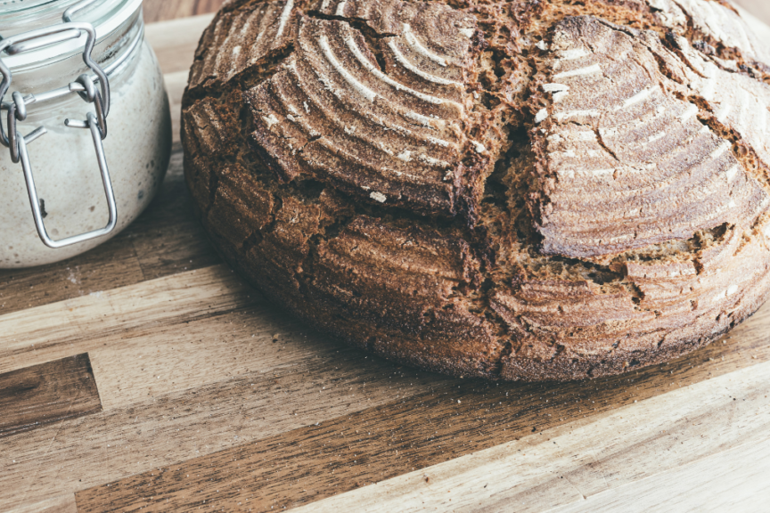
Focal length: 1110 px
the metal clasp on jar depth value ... 34.0 cm.
